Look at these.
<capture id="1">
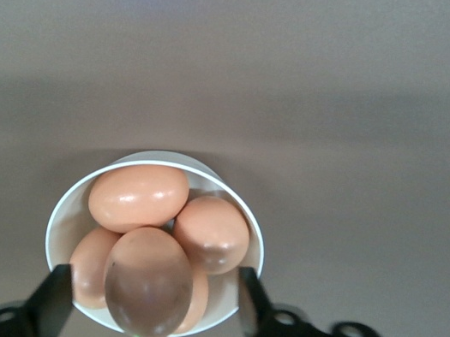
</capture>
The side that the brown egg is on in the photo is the left.
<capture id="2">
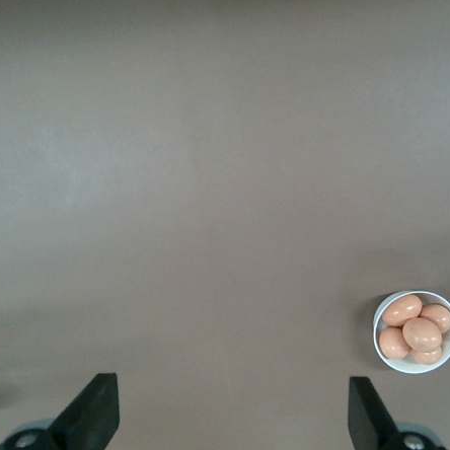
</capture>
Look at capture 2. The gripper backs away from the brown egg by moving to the left.
